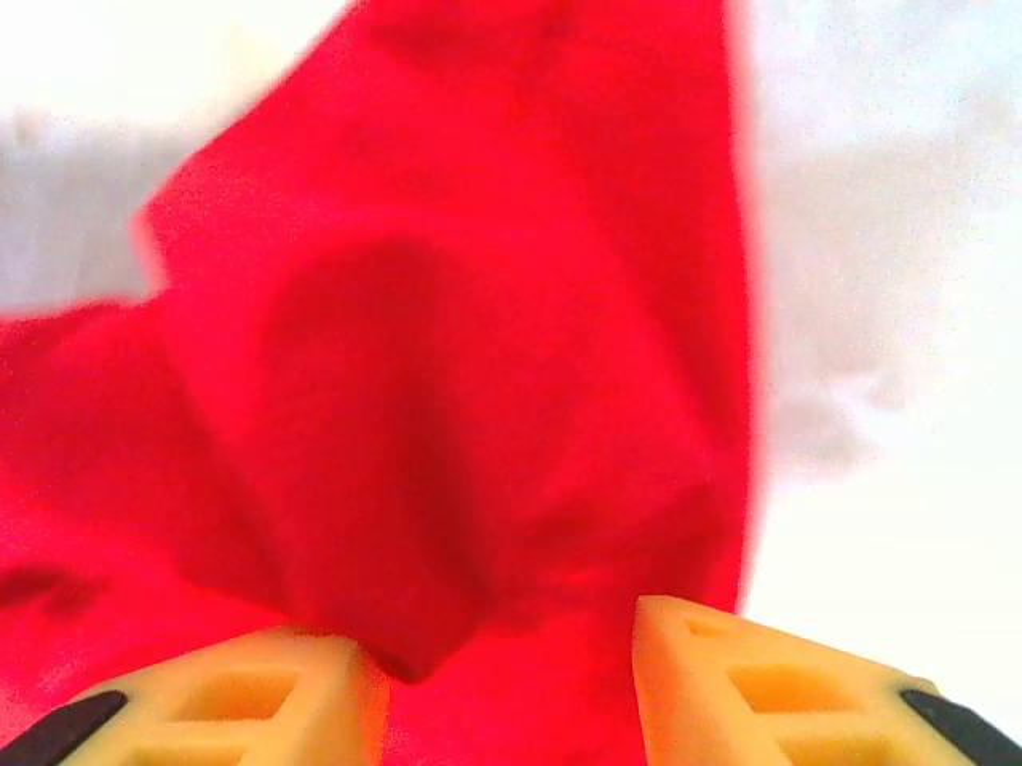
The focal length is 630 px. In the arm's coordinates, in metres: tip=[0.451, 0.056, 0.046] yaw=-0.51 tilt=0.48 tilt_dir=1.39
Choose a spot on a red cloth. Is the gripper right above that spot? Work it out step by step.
Red cloth: at (505, 246)
Going straight down, the gripper lands at: (542, 563)
Gap right in the image ~ -0.005 m
Gap up in the image ~ 0.062 m
Image right, in the arm's axes = (cos(yaw), sin(yaw)) = (cos(-0.51), sin(-0.51)) = (0.873, -0.488)
Image up, in the arm's axes = (-sin(yaw), cos(yaw)) = (0.488, 0.873)
Move = gap right * image right + gap up * image up = -0.005 * (0.873, -0.488) + 0.062 * (0.488, 0.873) = (0.026, 0.057) m
Target = tip + move = (0.451, 0.056) + (0.026, 0.057) = (0.477, 0.113) m
Distance to move = sqrt(0.026**2 + 0.057**2) = 0.063 m
Lined up (within 0.02 m)? 0.063 >= 0.02, so no
